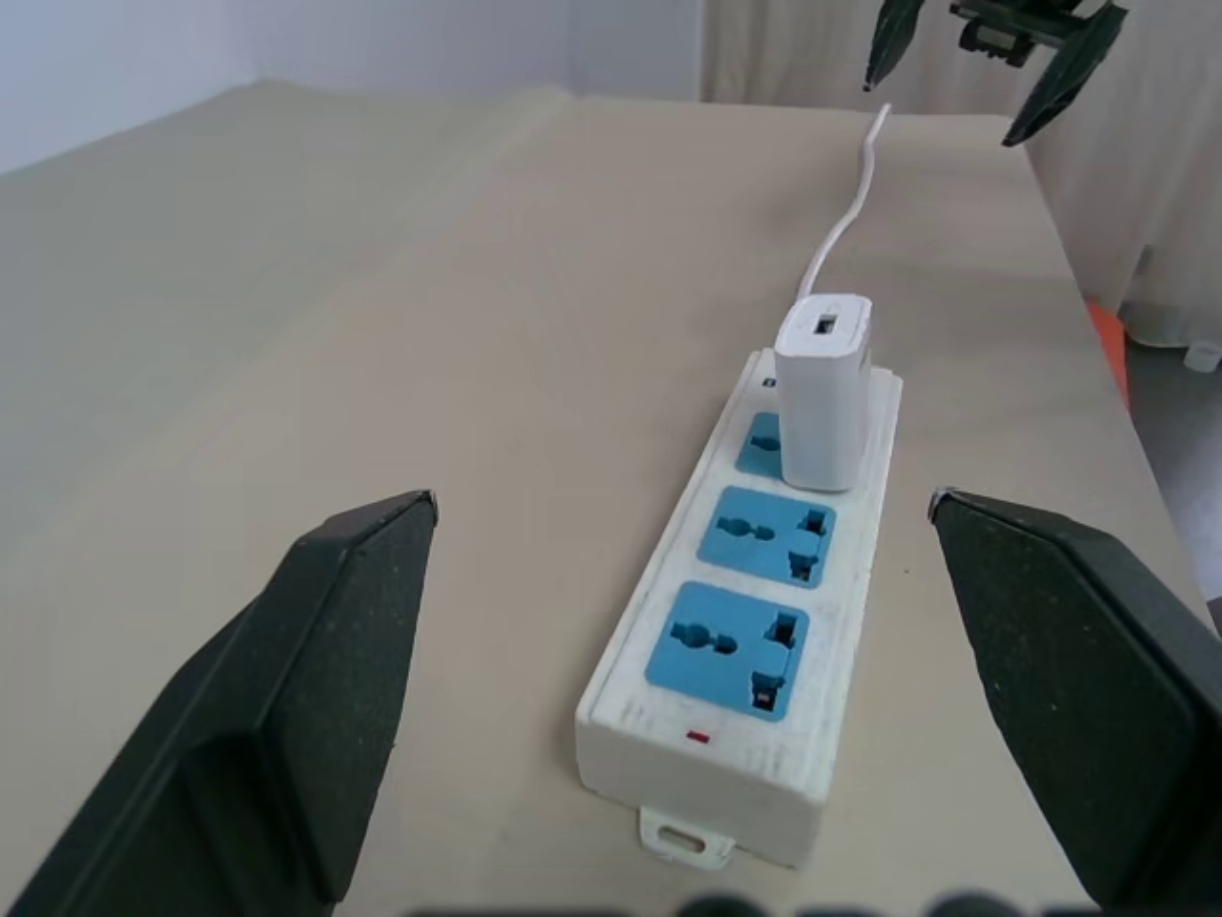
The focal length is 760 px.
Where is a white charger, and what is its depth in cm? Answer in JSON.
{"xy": [825, 333], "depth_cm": 20.7}
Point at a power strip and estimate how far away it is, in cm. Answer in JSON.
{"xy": [711, 711], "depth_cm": 16.7}
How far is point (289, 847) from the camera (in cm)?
6.5
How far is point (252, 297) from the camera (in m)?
0.414
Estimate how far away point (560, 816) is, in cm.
18.7
